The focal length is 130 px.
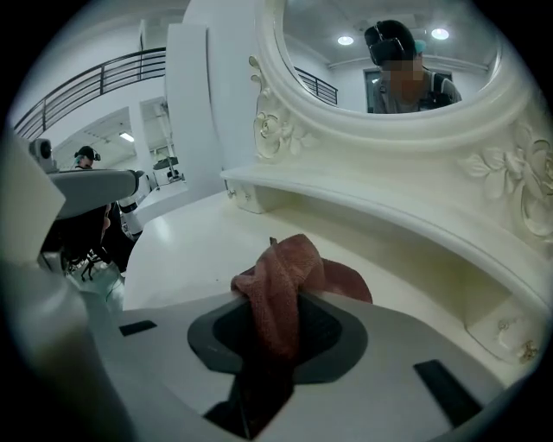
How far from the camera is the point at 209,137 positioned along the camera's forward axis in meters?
0.66

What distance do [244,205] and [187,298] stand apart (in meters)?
0.23

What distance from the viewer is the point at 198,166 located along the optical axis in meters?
0.69

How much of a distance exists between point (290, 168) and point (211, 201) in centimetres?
29.4

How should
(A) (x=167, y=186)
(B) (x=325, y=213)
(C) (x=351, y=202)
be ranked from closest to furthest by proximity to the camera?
1. (C) (x=351, y=202)
2. (B) (x=325, y=213)
3. (A) (x=167, y=186)

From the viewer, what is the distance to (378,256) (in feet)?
0.51

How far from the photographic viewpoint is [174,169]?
4.316 feet

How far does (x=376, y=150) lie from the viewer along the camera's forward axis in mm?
151

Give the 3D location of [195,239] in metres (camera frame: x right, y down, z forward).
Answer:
(-0.168, 0.035, 0.238)

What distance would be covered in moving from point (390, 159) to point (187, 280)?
33.8 centimetres

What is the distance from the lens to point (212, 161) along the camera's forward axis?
28.74 inches

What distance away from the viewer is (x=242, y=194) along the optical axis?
0.30 metres

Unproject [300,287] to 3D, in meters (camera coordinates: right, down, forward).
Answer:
(0.016, 0.048, 0.090)

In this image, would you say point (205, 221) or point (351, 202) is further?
point (205, 221)

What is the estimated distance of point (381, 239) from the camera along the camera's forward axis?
0.18 m

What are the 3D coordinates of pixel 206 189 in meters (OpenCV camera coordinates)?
(-0.467, -0.212, 0.777)

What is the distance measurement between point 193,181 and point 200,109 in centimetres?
44.3

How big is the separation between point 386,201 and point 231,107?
0.68 meters

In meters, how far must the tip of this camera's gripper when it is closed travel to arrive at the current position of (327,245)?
0.12

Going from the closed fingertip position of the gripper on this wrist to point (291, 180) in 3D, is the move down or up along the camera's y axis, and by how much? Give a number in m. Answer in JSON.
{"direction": "up", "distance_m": 0.111}

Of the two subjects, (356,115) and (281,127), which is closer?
(356,115)

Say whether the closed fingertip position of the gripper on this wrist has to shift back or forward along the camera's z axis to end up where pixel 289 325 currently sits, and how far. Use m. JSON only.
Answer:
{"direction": "back", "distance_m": 0.029}

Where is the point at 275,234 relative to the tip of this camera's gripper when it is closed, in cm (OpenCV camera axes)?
(0.1, -3.1, 12.2)

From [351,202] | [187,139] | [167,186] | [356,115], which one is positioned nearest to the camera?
[351,202]

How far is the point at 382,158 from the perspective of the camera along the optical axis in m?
0.15

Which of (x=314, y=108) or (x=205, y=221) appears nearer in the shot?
(x=314, y=108)

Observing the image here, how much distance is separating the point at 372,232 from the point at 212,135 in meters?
0.91
